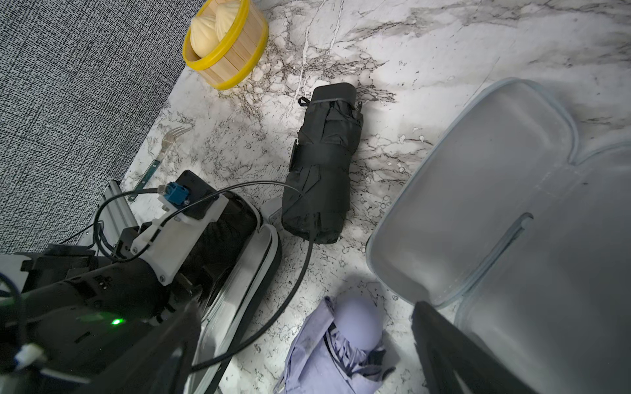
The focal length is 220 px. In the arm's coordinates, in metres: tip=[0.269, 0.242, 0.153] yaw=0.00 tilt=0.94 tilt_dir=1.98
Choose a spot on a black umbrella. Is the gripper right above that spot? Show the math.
Black umbrella: at (325, 146)
Where the gripper would land: (379, 299)
Error right in the picture ≈ -0.032 m
Error up in the picture ≈ 0.142 m
Picture right, in the arm's axes = (cos(yaw), sin(yaw)) = (cos(0.00), sin(0.00)) = (1.000, 0.000)
Picture up, in the arm's axes = (-sin(yaw), cos(yaw)) = (0.000, 1.000)
Move = error right × picture right + error up × picture up = -0.032 × (1.000, 0.000) + 0.142 × (0.000, 1.000) = (-0.032, 0.142) m
New position = tip + move = (0.269, 0.242) + (-0.032, 0.142) = (0.237, 0.384) m
Length of the move = √((-0.032)² + 0.142²) = 0.146 m
Lined up (within 0.02 m)? 0.146 ≥ 0.02, so no
